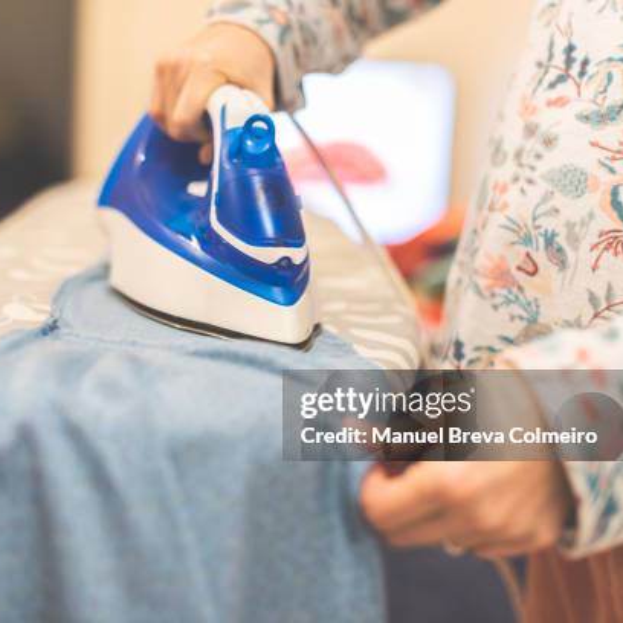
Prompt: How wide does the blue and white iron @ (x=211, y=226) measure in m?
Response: 0.126

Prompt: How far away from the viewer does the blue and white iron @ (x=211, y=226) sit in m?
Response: 0.967

